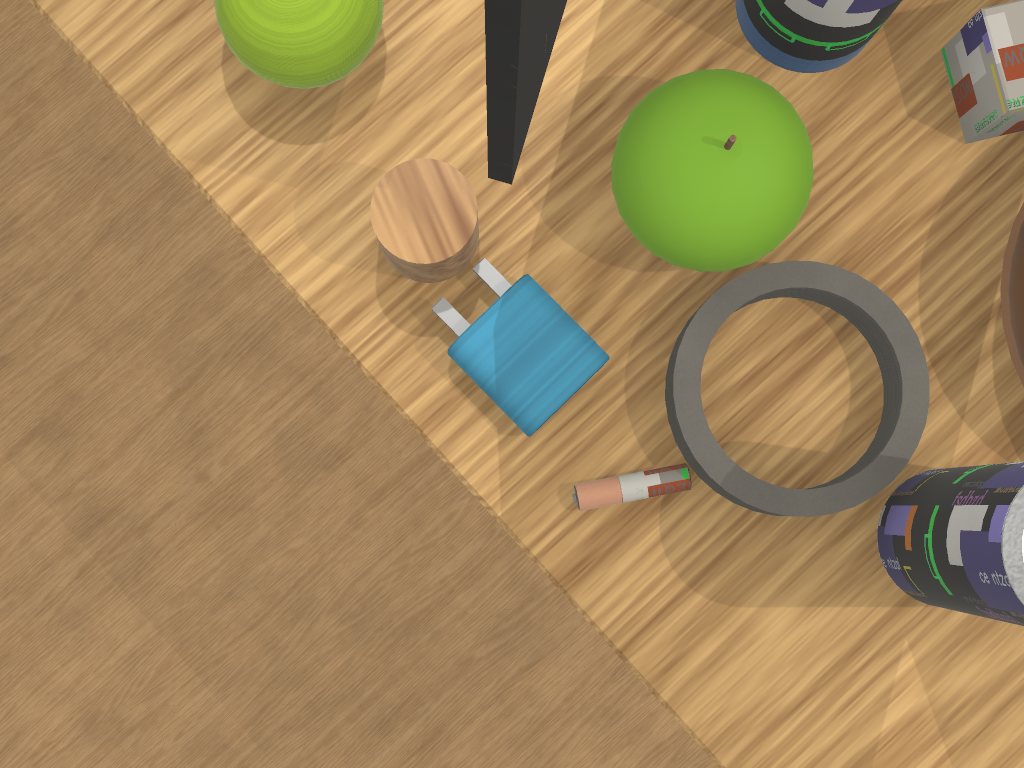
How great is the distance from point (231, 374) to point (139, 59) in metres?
0.86

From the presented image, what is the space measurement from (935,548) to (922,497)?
0.03 meters

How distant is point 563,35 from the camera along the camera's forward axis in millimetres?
528

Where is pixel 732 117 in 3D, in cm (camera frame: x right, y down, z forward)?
(7.7, -9.3, 45.7)

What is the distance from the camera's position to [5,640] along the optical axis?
1.34 metres

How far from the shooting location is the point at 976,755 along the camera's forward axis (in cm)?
50.4

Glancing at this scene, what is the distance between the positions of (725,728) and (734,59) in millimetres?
263

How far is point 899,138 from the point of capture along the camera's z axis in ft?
1.73

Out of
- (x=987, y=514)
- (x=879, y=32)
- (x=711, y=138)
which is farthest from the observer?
(x=879, y=32)

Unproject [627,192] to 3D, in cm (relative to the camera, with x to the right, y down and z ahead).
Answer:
(4.2, -6.9, 47.4)

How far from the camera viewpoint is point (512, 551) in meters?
1.35

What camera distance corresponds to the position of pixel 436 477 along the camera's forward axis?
135.9 centimetres

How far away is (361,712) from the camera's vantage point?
1336mm

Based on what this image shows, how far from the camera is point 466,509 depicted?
4.450 feet

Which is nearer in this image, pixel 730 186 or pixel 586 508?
pixel 730 186

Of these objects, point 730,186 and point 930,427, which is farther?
point 930,427

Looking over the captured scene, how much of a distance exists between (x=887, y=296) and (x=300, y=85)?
23.5 centimetres
